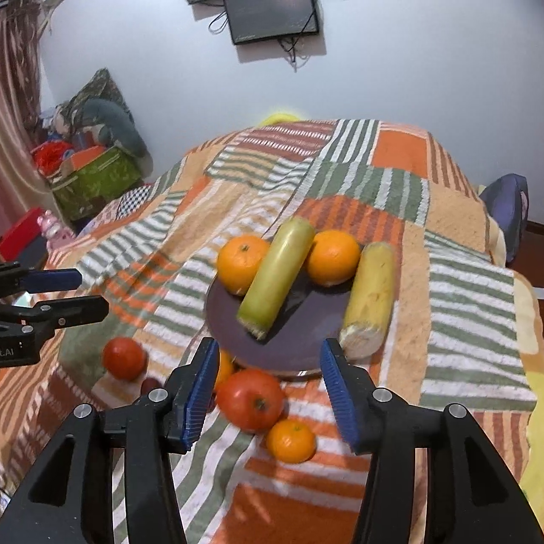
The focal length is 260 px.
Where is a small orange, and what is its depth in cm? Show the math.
Pixel: (238, 259)
Edge pixels: (225, 287), (251, 235)
Size in the image = sqrt((251 - 225)^2 + (287 - 235)^2) = 58 px
Real size ≈ 6.1 cm
Distance from the camera = focal length * real size / size in the image = 260 * 6.1 / 58 = 27.3 cm
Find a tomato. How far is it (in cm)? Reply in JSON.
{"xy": [250, 398], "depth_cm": 16.6}
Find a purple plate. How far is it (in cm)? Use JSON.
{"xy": [312, 313], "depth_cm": 25.4}
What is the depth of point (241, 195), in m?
0.435
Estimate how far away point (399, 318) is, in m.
0.224
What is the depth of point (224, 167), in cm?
47.1
